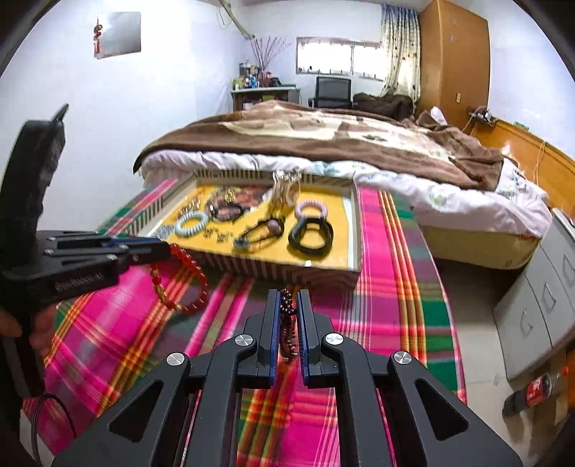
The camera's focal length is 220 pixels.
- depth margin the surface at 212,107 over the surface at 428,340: 176.6 centimeters
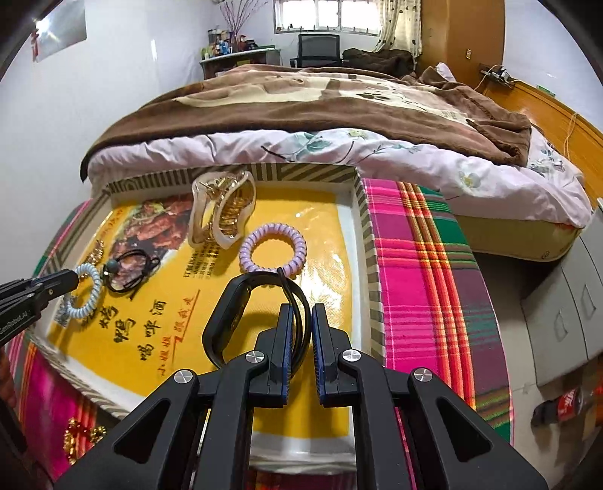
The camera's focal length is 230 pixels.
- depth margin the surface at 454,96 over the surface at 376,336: 79.7 centimeters
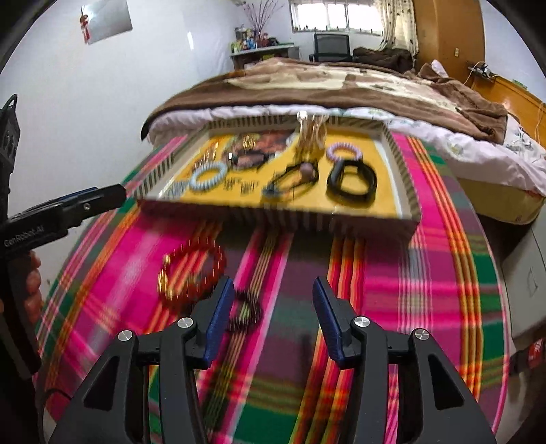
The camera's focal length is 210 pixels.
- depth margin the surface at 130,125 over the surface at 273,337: 95.7 centimeters
